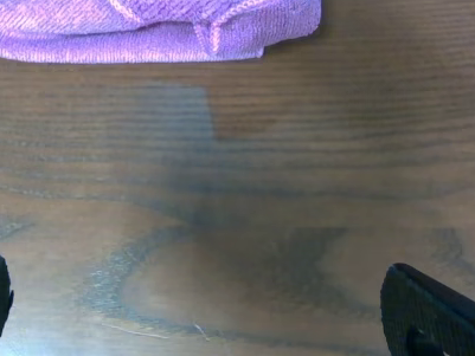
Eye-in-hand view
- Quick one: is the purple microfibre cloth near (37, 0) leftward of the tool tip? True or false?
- True
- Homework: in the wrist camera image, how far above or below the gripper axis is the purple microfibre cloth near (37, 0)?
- Up 6.0 centimeters
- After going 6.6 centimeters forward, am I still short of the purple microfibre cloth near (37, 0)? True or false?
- True
